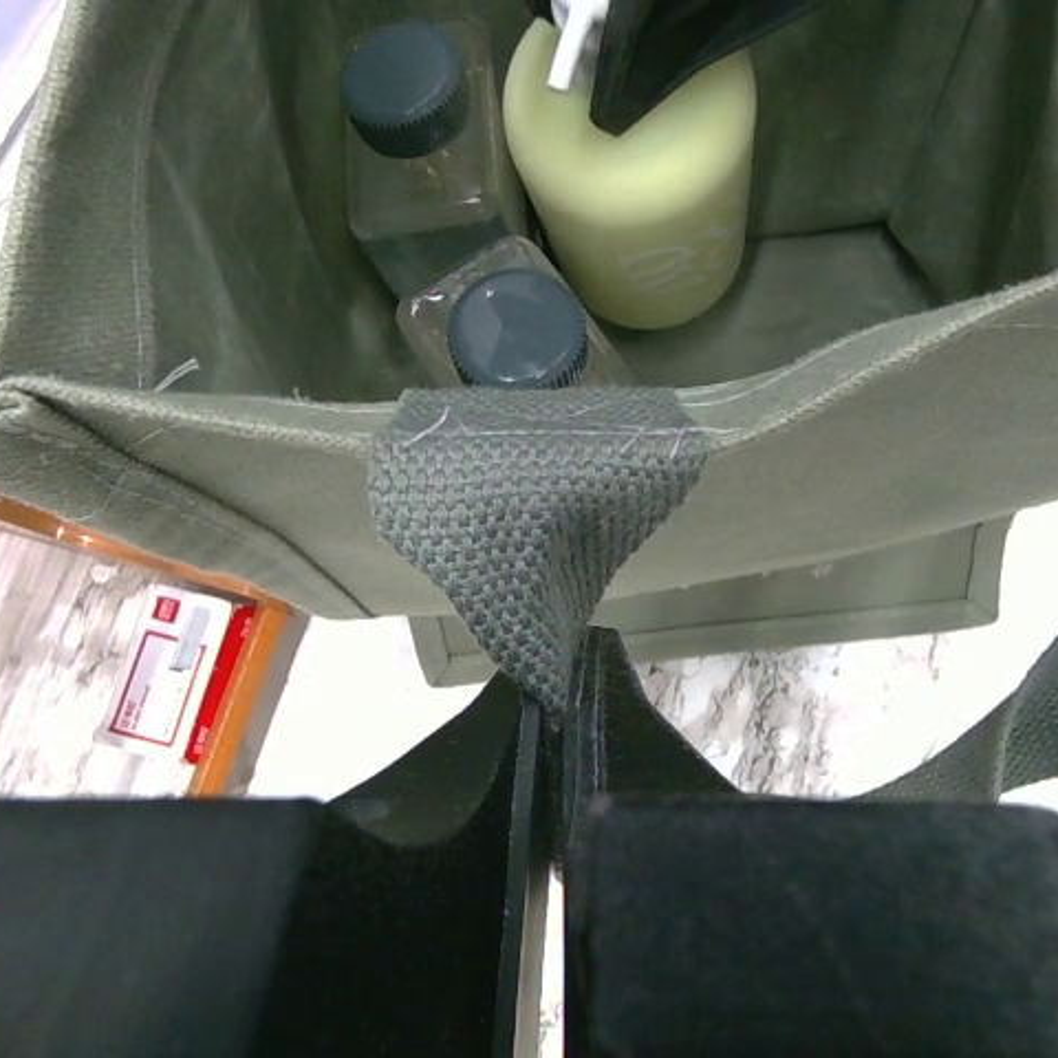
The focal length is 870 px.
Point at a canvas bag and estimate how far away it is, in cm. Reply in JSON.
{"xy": [953, 159], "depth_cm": 32.2}
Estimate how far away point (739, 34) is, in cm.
21.1
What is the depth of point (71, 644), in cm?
38.0
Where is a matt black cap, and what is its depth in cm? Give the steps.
Position in the image: (406, 93)
Edge pixels: (349, 118), (462, 62)
Span in the image = sqrt((462 - 349)**2 + (118 - 62)**2) = 126 px
Actual span ~ 3.5 cm
Depth = focal length * actual span / span in the image = 870 * 3.5 / 126 = 24.2 cm
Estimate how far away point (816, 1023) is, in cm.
2.9
